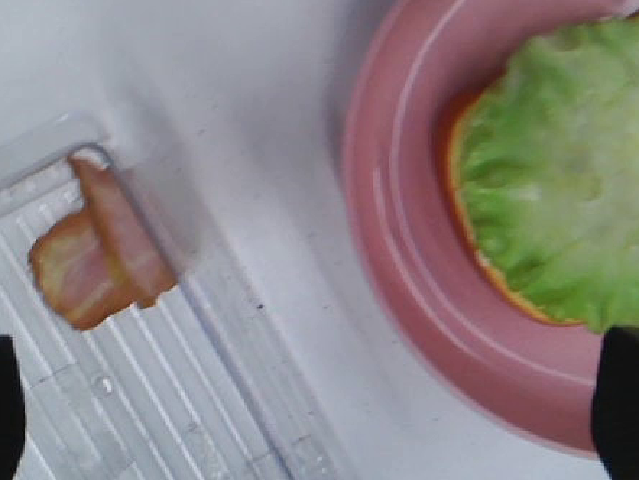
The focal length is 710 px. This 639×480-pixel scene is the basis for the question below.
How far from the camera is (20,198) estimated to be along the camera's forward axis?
282mm

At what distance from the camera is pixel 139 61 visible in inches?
10.83

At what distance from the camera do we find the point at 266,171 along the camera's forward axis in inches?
11.10

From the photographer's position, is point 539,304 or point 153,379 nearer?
point 539,304

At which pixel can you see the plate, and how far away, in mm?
(405, 139), 272 mm

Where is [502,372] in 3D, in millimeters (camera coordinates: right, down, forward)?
(70, 50, 280)

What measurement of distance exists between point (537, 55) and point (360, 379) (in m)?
0.143

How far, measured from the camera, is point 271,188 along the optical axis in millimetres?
283

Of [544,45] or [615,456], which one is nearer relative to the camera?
[615,456]

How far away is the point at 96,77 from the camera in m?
0.276

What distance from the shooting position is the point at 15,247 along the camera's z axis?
286 millimetres

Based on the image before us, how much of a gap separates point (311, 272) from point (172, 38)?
10.8 centimetres

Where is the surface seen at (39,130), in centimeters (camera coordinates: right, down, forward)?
(-11.0, -4.3, 27.9)

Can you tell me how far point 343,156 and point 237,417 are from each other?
11.9 cm

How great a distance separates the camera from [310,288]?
0.290m

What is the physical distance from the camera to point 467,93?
265mm

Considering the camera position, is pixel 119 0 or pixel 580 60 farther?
pixel 119 0
